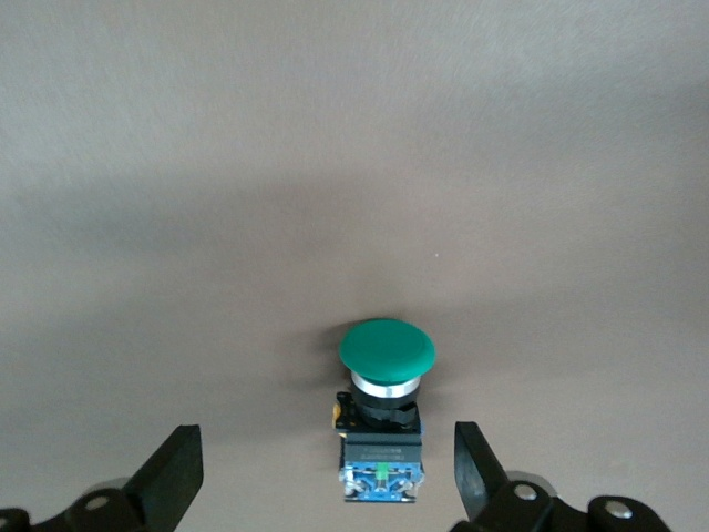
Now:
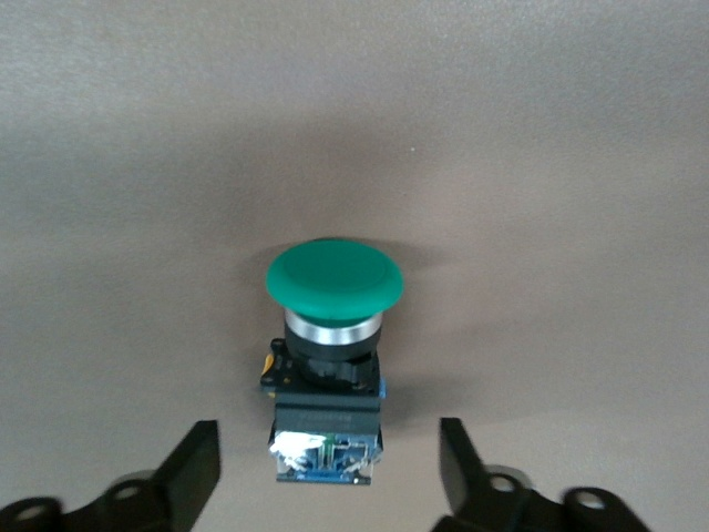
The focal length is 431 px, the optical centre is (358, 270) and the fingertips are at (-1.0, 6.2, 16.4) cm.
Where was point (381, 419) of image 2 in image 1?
[423, 450]
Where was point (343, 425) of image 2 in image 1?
[395, 456]
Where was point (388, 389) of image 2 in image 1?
[423, 428]
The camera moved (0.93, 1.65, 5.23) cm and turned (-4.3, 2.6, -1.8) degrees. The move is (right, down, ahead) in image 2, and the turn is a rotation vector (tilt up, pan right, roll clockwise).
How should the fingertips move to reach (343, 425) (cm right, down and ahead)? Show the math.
Match in image 1: (395, 456)
Lens distortion: small
Without the rotation = (395, 456) rotated by (4.3, -2.6, 1.8) degrees = (369, 419)
Disparity in x = 369 - 343 = 26 px
Pixels from centre = 369 - 358 = 11 px
Depth = (focal length * move right - pixels from centre * move ahead) / disparity = (431 * 0.93 - 11 * 5.23) / 26 = (400.83 - 57.53) / 26 = 343.3 / 26 = 13.2 cm
Right of the camera = (x - centre x) * depth / focal length = (343 - 358) * 13.2 / 431 = -0.5 cm
Down from the camera = (y - centre y) * depth / focal length = (425 - 270) * 13.2 / 431 = 4.7 cm
Offset = (right, down, depth) - fingertips = (-0.5, 4.7, 13.2) - (-1.0, 6.2, 16.4) = (0.5, -1.5, -3.2) cm
Between the fingers? maybe
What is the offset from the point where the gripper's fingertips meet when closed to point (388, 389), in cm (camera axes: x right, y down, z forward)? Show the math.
Match in image 1: (423, 428)
Lens distortion: small
Without the rotation = (423, 428) rotated by (4.3, -2.6, 1.8) degrees = (397, 393)
Disparity in x = 397 - 388 = 9 px, too small to triangulate
Depth ~ 16.3 cm
Right of the camera = (x - centre x) * depth / focal length = (388 - 358) * 16.3 / 431 = 1.1 cm
Down from the camera = (y - centre y) * depth / focal length = (389 - 270) * 16.3 / 431 = 4.5 cm
Offset = (right, down, depth) - fingertips = (1.1, 4.5, 16.3) - (-1.0, 6.2, 16.4) = (2.1, -1.7, -0.1) cm
Between the fingers? maybe
